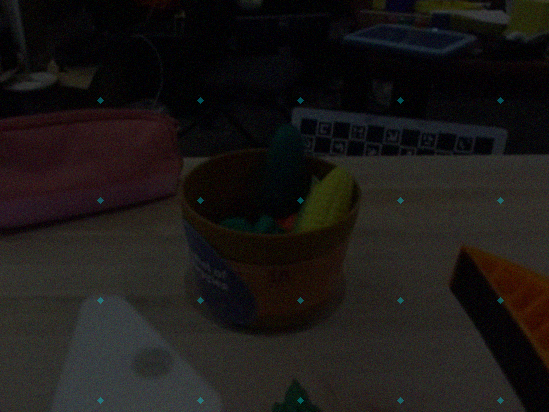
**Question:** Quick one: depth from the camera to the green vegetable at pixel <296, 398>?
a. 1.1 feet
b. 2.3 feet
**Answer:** a

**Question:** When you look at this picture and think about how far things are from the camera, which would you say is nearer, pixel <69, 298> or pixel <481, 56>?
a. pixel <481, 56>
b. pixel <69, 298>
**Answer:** b

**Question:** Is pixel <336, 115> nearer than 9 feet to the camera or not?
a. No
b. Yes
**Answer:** b

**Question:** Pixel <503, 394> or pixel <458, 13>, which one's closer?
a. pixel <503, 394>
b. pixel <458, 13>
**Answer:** a

